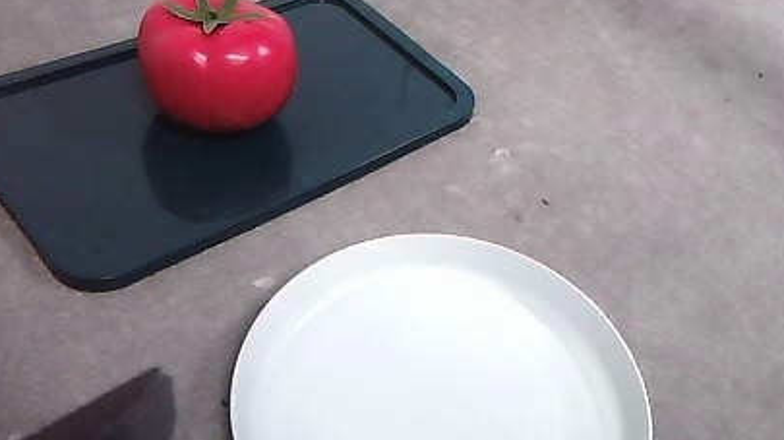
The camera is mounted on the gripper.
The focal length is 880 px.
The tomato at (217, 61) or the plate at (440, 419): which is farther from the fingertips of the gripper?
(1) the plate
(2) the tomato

2

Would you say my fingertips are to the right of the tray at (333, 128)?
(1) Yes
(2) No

1

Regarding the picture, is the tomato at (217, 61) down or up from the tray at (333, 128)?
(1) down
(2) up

2

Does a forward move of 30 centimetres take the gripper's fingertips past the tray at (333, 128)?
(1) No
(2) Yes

1

